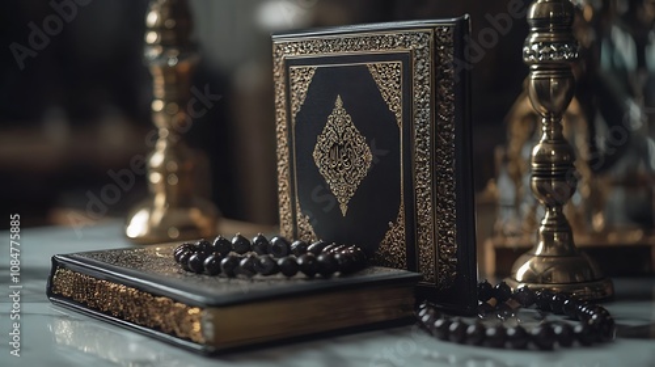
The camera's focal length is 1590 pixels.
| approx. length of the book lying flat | 22.7 centimeters. |
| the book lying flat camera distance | 93.9 centimeters. |
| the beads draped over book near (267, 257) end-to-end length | 12.3 centimeters. |
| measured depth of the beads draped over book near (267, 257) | 100.6 centimeters. |
